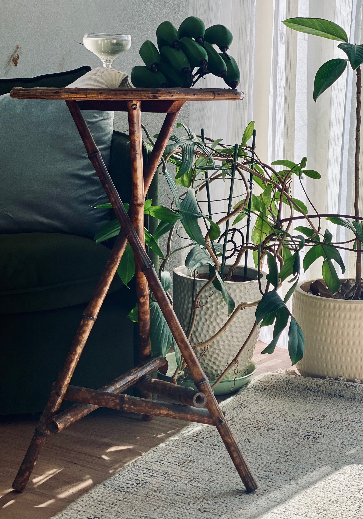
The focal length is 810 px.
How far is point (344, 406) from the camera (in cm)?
207.2
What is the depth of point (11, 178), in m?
2.133
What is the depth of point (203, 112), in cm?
260.4
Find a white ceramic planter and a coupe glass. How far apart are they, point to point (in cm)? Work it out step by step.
White ceramic planter: at (218, 319), depth ~ 208.6 cm
Coupe glass: at (107, 46), depth ~ 159.5 cm
Gap in the image plane ~ 62.5 cm
Depth gap = 208.6 - 159.5 = 49.1 cm
Straight-line distance = sqrt(gap in the image plane**2 + depth gap**2) = sqrt(62.5**2 + 49.1**2) = 79.5 cm
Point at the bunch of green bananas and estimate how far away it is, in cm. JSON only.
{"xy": [186, 55], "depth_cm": 159.3}
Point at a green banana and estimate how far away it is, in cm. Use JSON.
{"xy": [147, 78], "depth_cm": 162.0}
